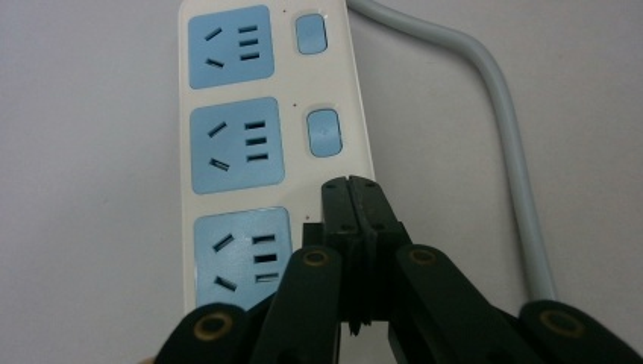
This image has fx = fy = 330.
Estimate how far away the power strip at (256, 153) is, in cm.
12.5
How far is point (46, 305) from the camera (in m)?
0.147
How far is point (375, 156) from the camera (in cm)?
14.7
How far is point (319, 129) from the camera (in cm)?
12.3
